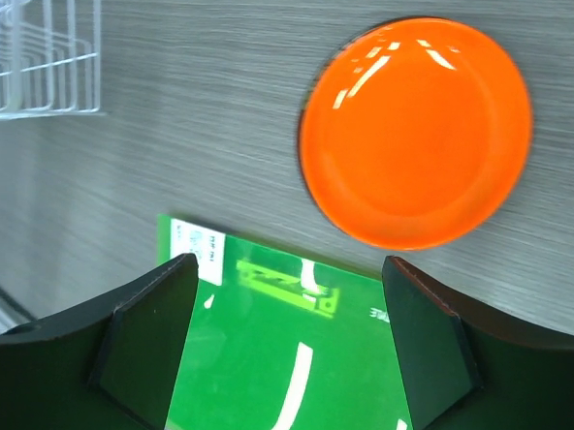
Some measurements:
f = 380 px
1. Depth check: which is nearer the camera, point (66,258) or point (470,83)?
Closer: point (470,83)
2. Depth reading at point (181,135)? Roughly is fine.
It's about 40 cm away.
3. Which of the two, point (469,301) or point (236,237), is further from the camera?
Point (236,237) is further away.
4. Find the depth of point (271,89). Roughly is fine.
Point (271,89) sits about 34 cm away.
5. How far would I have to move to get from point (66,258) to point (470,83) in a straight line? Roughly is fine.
I'd say 53 cm.
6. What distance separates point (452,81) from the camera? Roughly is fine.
I'd estimate 24 cm.
